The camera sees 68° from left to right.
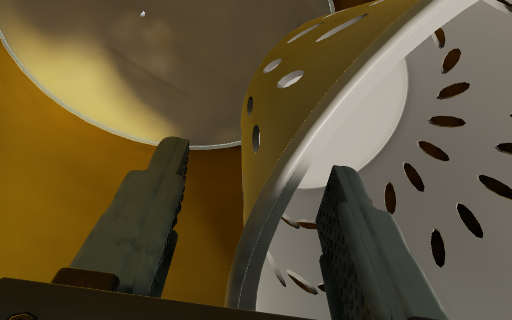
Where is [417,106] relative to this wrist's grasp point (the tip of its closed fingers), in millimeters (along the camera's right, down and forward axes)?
(112, -46, 110)

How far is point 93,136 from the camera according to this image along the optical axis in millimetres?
329

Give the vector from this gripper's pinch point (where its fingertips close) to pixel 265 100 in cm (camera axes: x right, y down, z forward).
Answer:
(0.4, -3.4, 1.0)

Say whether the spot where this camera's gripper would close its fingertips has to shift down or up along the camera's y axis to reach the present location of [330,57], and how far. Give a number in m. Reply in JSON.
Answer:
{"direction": "up", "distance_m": 0.042}

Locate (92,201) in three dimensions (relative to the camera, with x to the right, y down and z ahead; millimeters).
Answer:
(-112, 28, 260)

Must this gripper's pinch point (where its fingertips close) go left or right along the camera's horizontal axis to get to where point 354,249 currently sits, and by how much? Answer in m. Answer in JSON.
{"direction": "right", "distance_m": 0.027}

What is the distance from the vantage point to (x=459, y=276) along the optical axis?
231 millimetres

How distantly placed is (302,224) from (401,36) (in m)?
0.246

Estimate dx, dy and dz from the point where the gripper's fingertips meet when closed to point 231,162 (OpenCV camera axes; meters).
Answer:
(-0.025, -0.006, 0.230)

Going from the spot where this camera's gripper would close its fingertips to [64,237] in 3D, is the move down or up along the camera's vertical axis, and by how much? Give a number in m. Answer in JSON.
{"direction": "down", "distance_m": 0.036}

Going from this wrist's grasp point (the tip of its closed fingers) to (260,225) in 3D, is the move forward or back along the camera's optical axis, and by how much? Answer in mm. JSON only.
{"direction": "back", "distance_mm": 61}

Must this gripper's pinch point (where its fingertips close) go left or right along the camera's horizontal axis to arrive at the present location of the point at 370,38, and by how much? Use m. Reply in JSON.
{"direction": "right", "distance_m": 0.033}

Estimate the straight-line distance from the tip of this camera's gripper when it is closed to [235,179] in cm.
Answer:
20.8

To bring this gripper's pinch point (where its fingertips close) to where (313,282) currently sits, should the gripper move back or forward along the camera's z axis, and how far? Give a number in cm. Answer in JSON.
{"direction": "forward", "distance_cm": 6.5}

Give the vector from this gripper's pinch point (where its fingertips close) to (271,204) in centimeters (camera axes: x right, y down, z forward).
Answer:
(0.4, 0.2, -6.3)

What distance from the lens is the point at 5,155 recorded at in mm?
226

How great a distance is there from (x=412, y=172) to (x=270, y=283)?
17.8 centimetres

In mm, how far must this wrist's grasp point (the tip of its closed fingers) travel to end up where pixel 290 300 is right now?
76

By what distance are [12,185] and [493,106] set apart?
0.281 metres

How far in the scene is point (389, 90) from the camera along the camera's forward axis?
26.0 cm
